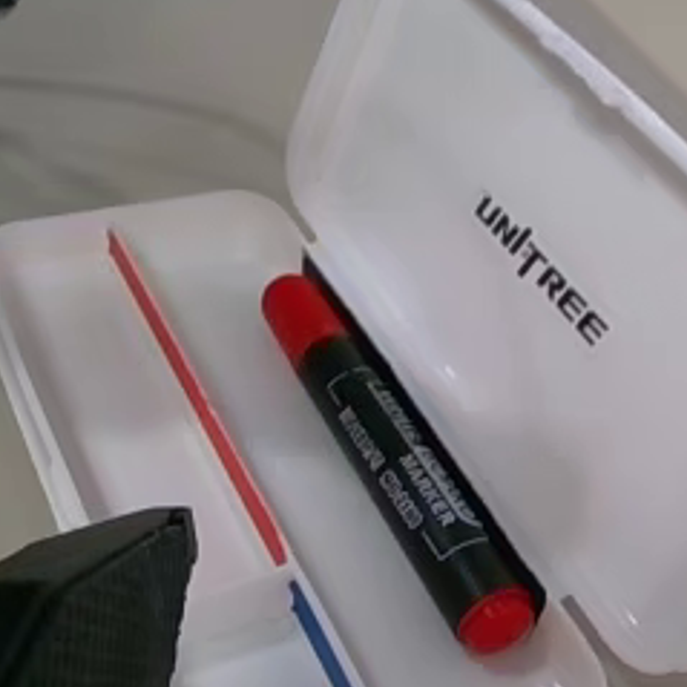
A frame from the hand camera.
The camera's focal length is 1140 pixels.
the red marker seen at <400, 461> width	19 millimeters
